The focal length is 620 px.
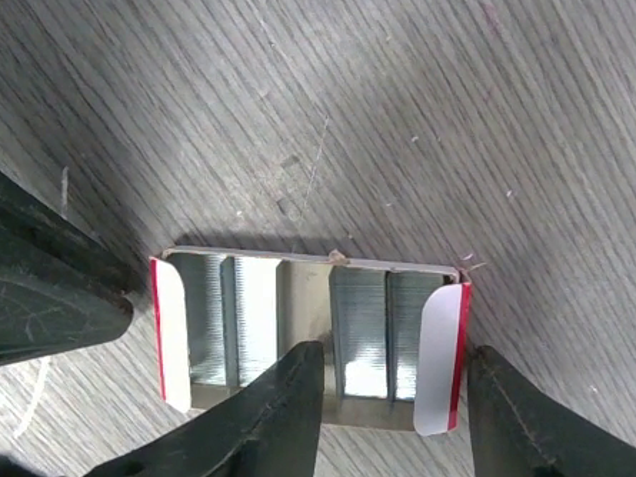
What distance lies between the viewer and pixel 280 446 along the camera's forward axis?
9.9 centimetres

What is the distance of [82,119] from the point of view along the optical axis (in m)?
0.146

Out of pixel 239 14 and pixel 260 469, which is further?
pixel 239 14

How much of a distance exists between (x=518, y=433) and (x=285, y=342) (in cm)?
7.4

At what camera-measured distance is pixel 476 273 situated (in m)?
0.139

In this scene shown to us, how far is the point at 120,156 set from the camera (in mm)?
147

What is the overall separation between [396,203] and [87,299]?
0.067m

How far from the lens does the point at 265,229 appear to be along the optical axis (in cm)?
14.6

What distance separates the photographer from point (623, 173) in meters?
0.126

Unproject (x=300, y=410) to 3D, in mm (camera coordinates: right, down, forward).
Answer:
(-3, 33, 117)

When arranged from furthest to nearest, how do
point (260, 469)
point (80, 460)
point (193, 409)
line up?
1. point (80, 460)
2. point (193, 409)
3. point (260, 469)

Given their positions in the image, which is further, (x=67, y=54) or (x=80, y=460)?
(x=80, y=460)

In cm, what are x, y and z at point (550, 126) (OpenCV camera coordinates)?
(4.9, -2.4, 12.6)

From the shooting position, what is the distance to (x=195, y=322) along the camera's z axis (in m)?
0.149

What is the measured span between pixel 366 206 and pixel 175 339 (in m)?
0.055

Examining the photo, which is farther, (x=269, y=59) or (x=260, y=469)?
(x=269, y=59)

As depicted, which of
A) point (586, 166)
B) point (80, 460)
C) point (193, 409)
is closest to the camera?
point (586, 166)

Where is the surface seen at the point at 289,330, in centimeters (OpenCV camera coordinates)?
(-0.6, 2.2, 14.8)

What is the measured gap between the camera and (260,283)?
14.6cm

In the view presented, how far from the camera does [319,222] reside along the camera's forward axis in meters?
0.143

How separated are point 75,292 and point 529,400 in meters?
0.090

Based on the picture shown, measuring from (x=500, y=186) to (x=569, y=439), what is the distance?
0.213 feet

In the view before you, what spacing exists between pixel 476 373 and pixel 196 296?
0.219 ft
